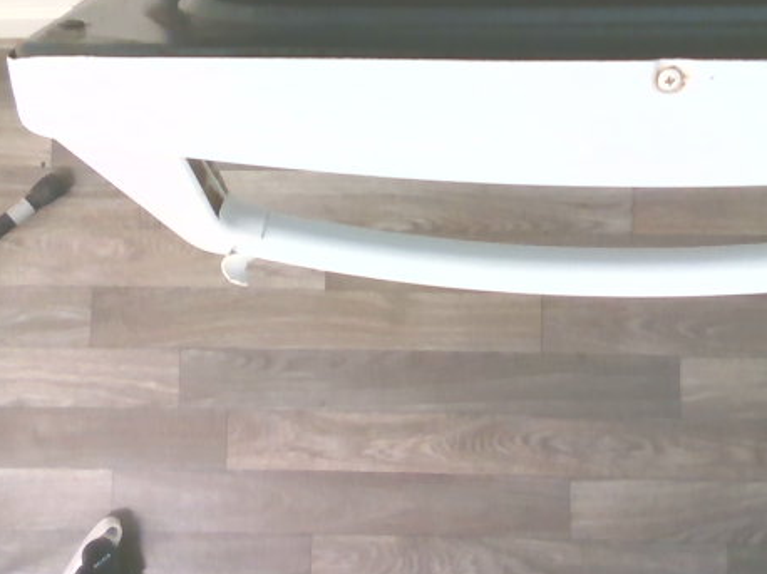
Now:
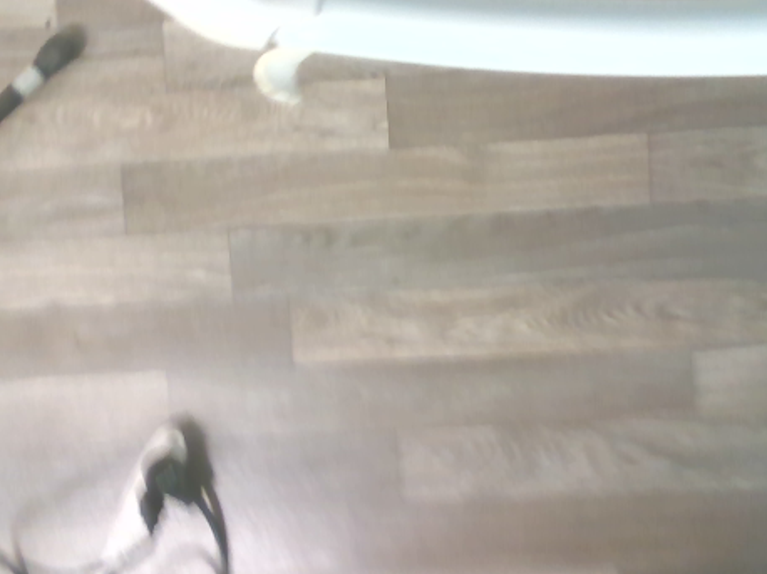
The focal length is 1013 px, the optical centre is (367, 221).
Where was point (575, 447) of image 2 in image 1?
[465, 560]
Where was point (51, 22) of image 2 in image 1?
[45, 163]
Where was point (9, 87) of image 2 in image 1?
[3, 216]
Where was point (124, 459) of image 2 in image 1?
[67, 546]
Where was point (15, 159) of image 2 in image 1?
[1, 274]
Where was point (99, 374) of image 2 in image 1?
[53, 468]
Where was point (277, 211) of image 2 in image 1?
[223, 335]
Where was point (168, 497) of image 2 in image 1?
out of view
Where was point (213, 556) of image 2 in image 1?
out of view
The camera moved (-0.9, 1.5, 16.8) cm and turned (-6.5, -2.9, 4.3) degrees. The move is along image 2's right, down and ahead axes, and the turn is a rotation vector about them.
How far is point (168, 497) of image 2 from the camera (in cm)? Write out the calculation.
Same point in image 1: out of view, so can't triangulate
Depth by eye: about 95.1 cm
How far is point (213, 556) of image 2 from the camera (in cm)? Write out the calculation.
Same point in image 1: out of view, so can't triangulate
Depth by eye: about 95.6 cm
